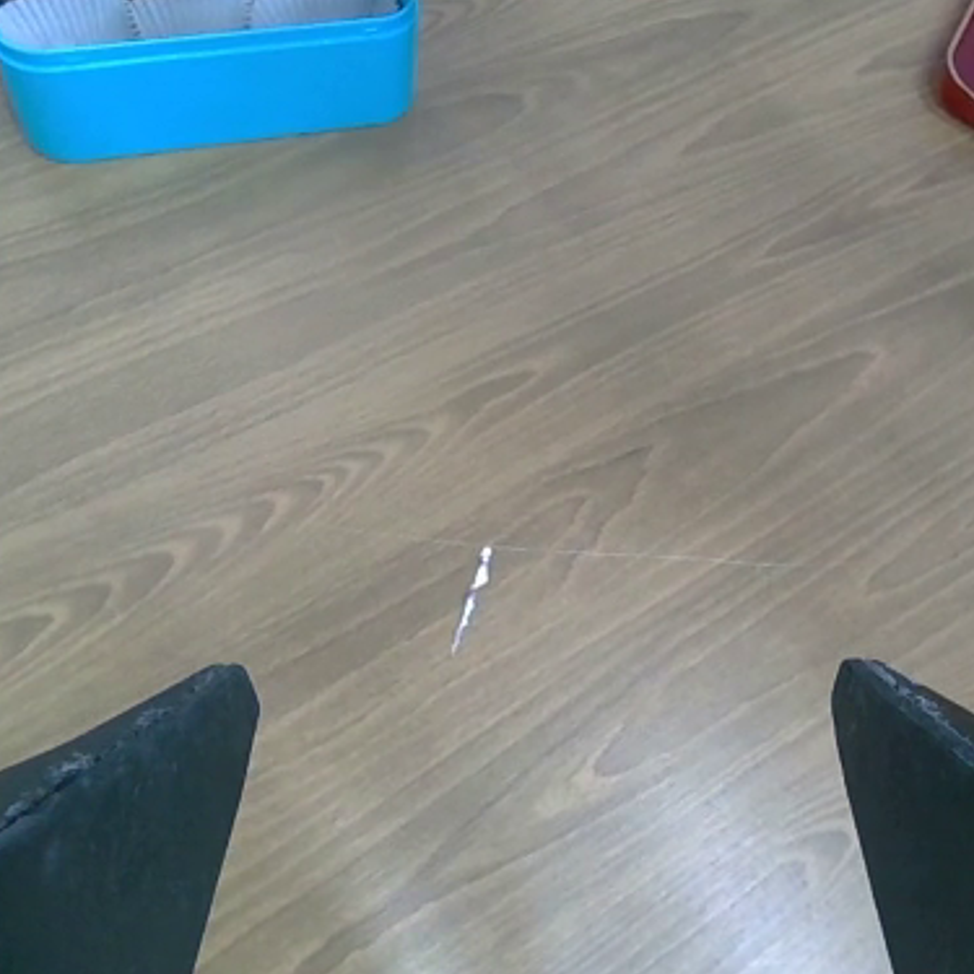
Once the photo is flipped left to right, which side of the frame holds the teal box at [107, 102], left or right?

Right

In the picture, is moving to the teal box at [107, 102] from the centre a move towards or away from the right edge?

Away from

